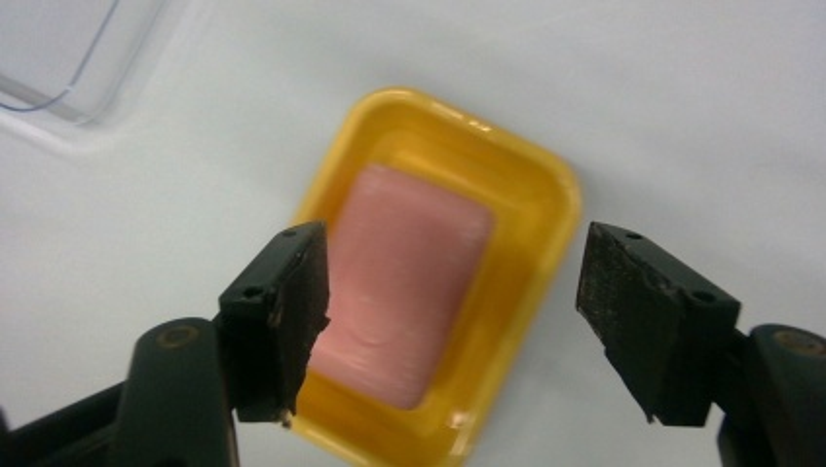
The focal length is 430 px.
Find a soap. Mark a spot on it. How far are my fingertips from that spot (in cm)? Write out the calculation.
Where the fingertips would meet: at (445, 257), depth ≈ 11.2 cm
Soap: at (406, 283), depth ≈ 14.5 cm
Ahead = object depth - fingertip depth = 14.5 - 11.2 = 3.3 cm
Right of the fingertips ≈ -1.1 cm
Down from the fingertips ≈ 1.1 cm
Straight-line distance = √(ahead² + right² + down²) = √(3.3² + (-1.1)² + 1.1²) = 3.6 cm
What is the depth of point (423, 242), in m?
0.146
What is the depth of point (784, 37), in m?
0.191
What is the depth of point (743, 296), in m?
0.181
